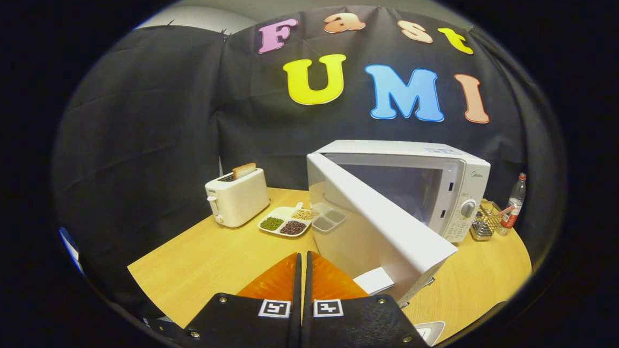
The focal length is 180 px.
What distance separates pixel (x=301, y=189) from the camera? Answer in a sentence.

Looking through the camera, pixel (x=301, y=189) is about 868 millimeters away.

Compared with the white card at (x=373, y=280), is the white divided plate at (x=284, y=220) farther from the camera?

yes

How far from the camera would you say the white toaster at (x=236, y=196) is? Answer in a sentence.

In this image, the depth of the white toaster at (x=236, y=196) is roughly 492 millimeters.

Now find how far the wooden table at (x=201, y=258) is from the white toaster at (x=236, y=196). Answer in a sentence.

The white toaster at (x=236, y=196) and the wooden table at (x=201, y=258) sit about 235 millimeters from each other.

